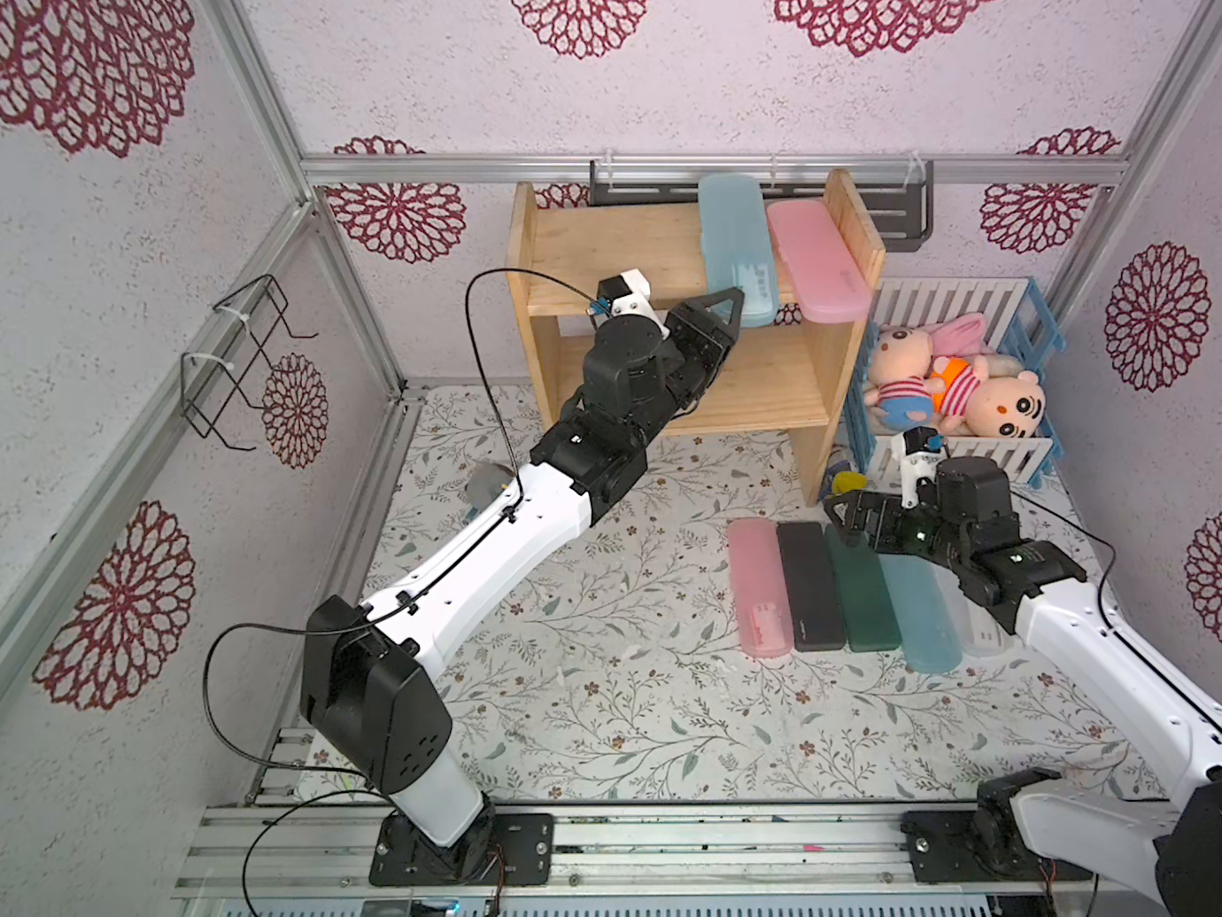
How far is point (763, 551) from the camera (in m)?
1.00
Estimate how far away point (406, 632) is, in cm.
44.3
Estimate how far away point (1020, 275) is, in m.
1.12
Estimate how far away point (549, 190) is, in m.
0.99
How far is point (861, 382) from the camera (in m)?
1.10
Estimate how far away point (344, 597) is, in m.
0.99
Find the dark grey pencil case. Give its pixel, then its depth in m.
(816, 596), 0.943 m
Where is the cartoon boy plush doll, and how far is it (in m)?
(966, 398), 1.055 m
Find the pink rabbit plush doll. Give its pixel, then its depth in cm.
(901, 395), 105.9 cm
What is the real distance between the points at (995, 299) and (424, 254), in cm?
96.0
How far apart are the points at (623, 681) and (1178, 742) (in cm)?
61.3
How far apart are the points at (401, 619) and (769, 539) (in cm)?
65.7
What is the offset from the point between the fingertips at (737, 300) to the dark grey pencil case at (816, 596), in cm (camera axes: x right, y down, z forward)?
13.6, 37.2, 23.7
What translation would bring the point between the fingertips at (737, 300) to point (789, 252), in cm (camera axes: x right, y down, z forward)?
6.4, -6.6, 5.0
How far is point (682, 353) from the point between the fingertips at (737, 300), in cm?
11.8
